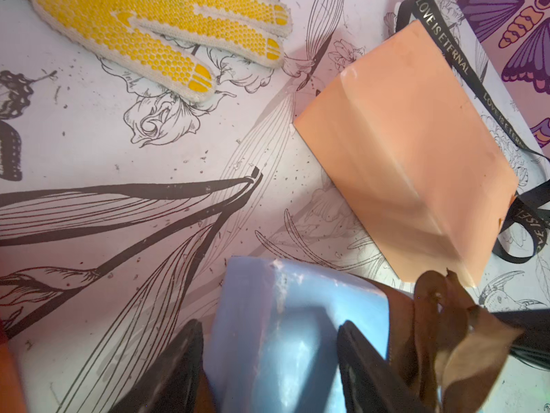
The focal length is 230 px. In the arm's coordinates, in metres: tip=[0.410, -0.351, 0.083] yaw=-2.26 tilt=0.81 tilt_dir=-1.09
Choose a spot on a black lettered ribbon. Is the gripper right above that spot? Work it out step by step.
Black lettered ribbon: pixel (535, 218)
Going straight down, the gripper lands at: (271, 333)
Gap right in the picture ≈ 0.364 m
Gap up in the picture ≈ 0.079 m
Picture right, in the arm's axes = (cos(yaw), sin(yaw)) = (cos(-2.26), sin(-2.26)) = (-0.636, -0.772)
Picture up, in the arm's axes = (-sin(yaw), cos(yaw)) = (0.772, -0.636)
Move = gap right × picture right + gap up × picture up = 0.364 × (-0.636, -0.772) + 0.079 × (0.772, -0.636) = (-0.171, -0.331) m
Target = tip + move = (0.410, -0.351) + (-0.171, -0.331) = (0.239, -0.682) m
Distance to move = √((-0.171)² + (-0.331)²) = 0.373 m
Lined up (within 0.02 m)? 0.373 ≥ 0.02, so no
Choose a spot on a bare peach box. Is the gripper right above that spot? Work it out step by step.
Bare peach box: pixel (393, 131)
Going straight down, the gripper lands at: (271, 333)
Gap right in the picture ≈ 0.091 m
Gap up in the picture ≈ 0.108 m
Picture right, in the arm's axes = (cos(yaw), sin(yaw)) = (cos(-2.26), sin(-2.26)) = (-0.636, -0.772)
Picture up, in the arm's axes = (-sin(yaw), cos(yaw)) = (0.772, -0.636)
Move = gap right × picture right + gap up × picture up = 0.091 × (-0.636, -0.772) + 0.108 × (0.772, -0.636) = (0.026, -0.139) m
Target = tip + move = (0.410, -0.351) + (0.026, -0.139) = (0.436, -0.490) m
Distance to move = √(0.026² + (-0.139)²) = 0.141 m
Lined up (within 0.02 m)? 0.141 ≥ 0.02, so no
